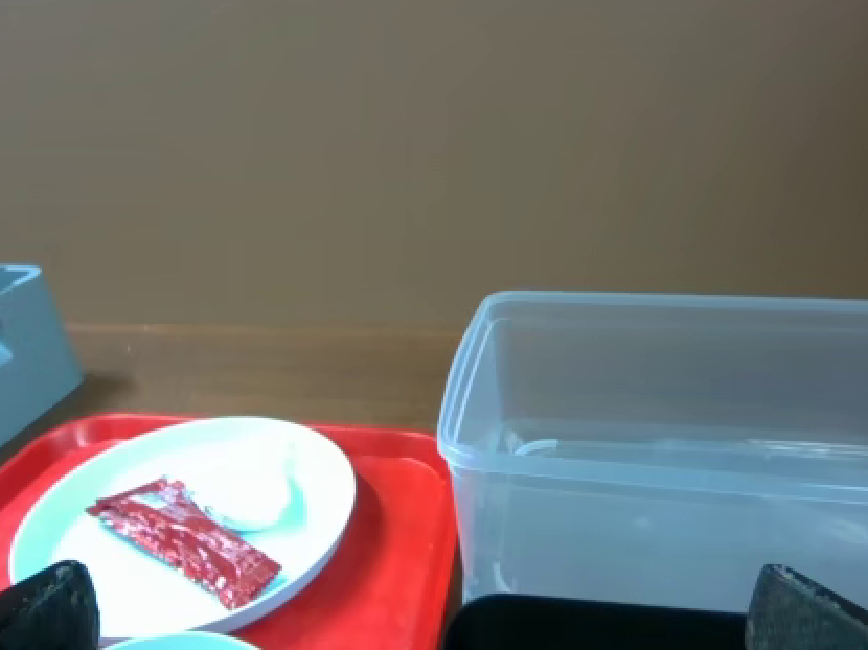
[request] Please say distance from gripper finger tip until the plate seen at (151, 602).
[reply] roughly 11.4in
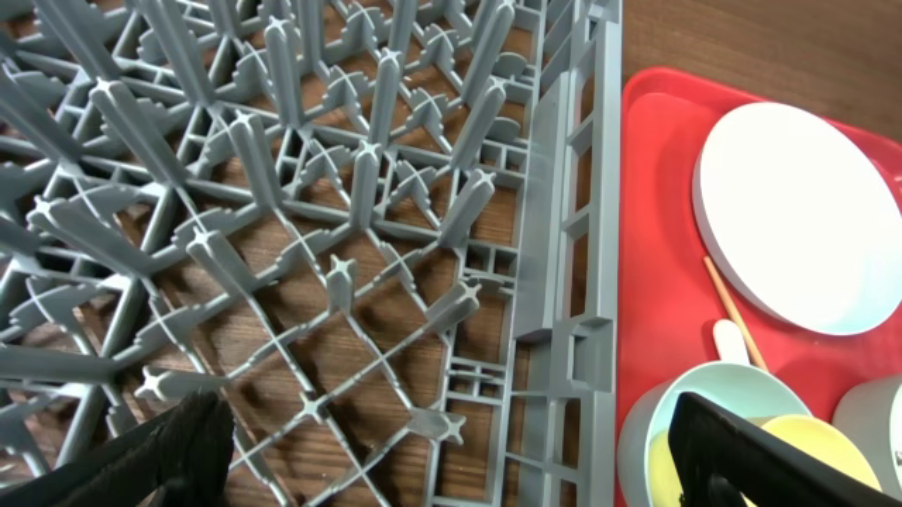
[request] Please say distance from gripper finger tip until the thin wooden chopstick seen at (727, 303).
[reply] roughly 11.5in
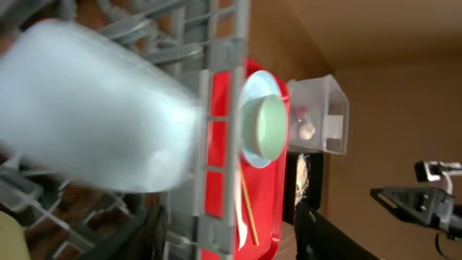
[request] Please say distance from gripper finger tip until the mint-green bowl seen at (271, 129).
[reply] roughly 15.3in
